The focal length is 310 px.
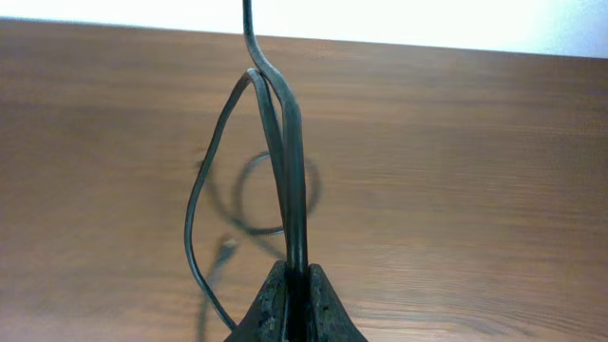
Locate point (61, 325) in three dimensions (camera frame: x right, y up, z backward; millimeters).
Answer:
(-279, -181, -354)

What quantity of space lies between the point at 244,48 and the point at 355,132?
225mm

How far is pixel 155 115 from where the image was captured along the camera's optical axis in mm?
450

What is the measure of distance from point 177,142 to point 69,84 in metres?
0.199

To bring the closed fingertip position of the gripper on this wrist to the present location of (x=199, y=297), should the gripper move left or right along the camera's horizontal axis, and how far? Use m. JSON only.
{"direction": "left", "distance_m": 0.122}

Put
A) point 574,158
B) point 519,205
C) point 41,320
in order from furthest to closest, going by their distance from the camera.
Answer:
1. point 574,158
2. point 519,205
3. point 41,320

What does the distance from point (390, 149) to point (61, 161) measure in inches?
18.15

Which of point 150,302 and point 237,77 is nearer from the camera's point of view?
point 150,302

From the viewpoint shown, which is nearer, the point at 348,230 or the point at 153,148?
the point at 348,230

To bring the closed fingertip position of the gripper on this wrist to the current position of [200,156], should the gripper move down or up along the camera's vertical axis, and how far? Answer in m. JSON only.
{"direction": "up", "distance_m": 0.053}

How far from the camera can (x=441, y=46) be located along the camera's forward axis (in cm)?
50.7

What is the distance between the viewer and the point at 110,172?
419mm

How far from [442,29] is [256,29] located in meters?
0.291

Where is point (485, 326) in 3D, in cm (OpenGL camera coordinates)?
(22.3, -19.0, -36.9)

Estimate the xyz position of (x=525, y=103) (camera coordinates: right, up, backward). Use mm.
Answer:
(352, 104, -479)

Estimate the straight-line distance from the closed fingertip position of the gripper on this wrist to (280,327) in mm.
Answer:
35

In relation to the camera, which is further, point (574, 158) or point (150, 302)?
point (574, 158)

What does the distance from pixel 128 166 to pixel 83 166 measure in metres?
0.062

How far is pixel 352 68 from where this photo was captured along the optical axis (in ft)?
1.604

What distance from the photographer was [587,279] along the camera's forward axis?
15.43 inches

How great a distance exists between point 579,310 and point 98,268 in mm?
596

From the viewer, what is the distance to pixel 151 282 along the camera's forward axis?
37.3 centimetres

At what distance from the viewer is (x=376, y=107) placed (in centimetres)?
46.7

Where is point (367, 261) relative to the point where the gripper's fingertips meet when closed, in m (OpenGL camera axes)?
(0.083, -0.082, -0.296)

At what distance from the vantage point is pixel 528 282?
388mm

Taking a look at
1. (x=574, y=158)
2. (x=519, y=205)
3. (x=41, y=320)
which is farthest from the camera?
(x=574, y=158)

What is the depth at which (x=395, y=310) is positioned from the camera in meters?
0.372
